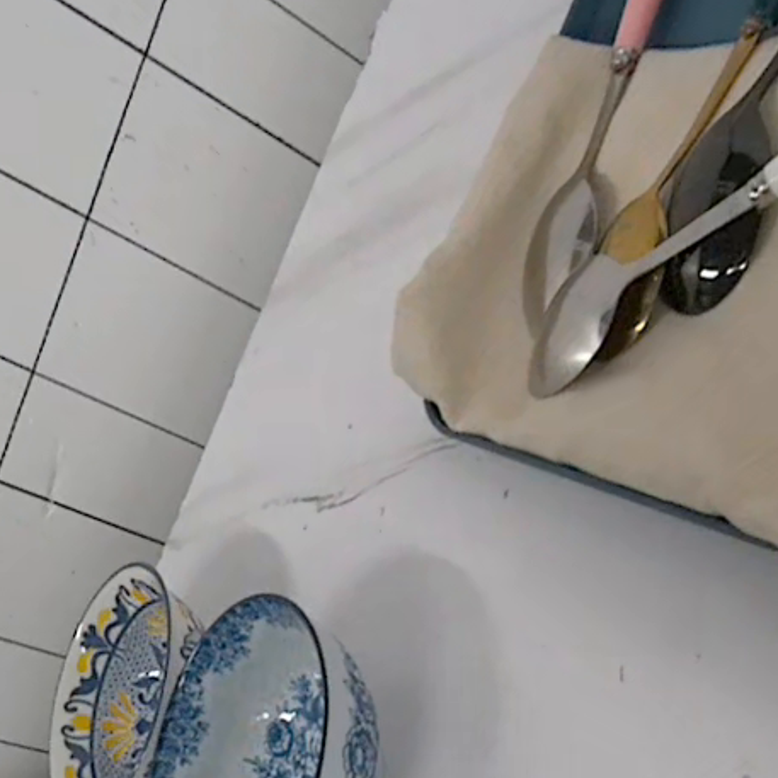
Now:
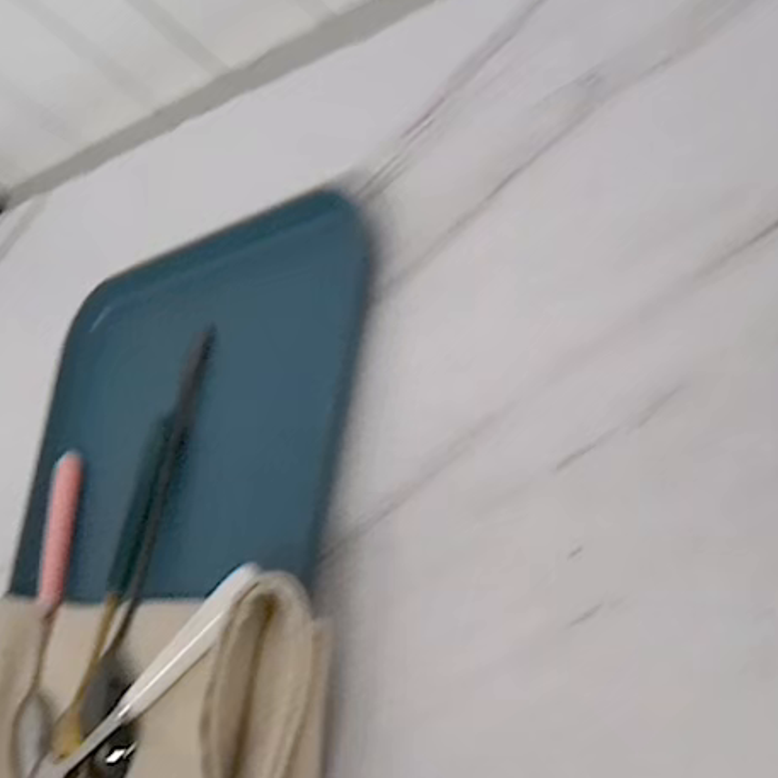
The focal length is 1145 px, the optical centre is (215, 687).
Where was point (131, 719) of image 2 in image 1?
[765, 205]
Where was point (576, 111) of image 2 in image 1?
out of view
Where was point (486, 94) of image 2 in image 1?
out of view
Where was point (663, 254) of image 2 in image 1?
out of view
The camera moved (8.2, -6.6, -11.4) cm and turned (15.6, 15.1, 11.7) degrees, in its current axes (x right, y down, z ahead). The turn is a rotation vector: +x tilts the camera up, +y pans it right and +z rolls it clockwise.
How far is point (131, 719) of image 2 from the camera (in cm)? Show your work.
Same point in image 1: (765, 205)
Lens distortion: small, but non-square pixels can throw off triangulation
Depth by eye: about 51.0 cm
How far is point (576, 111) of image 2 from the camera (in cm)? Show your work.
Same point in image 1: out of view, so can't triangulate
Depth by eye: about 42.5 cm
